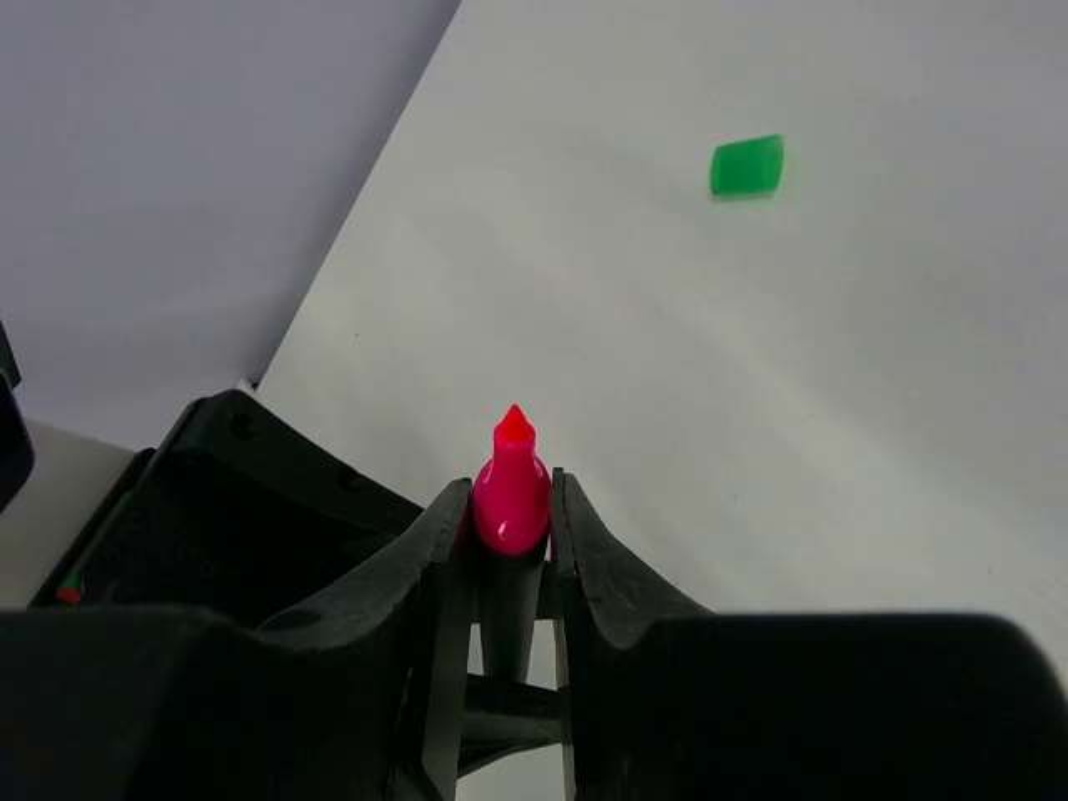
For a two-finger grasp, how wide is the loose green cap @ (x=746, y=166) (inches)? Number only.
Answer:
1.3
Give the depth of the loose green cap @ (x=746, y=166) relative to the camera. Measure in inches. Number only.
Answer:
12.0
